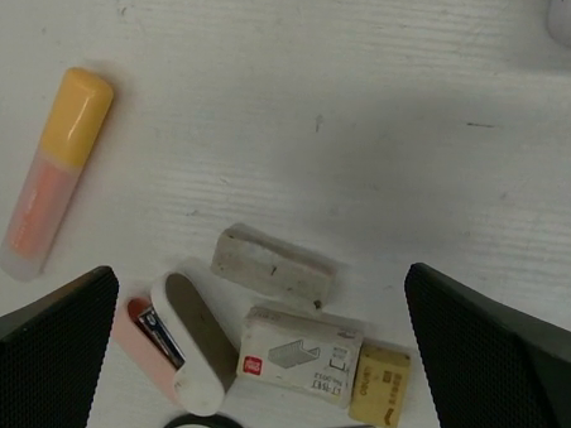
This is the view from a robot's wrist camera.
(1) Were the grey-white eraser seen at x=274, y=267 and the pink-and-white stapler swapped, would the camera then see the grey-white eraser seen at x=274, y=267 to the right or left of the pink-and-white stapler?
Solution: Left.
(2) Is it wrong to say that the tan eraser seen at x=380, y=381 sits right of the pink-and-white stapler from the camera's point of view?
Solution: No.
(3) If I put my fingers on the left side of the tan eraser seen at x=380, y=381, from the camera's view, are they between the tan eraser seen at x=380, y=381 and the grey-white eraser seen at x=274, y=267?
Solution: Yes.
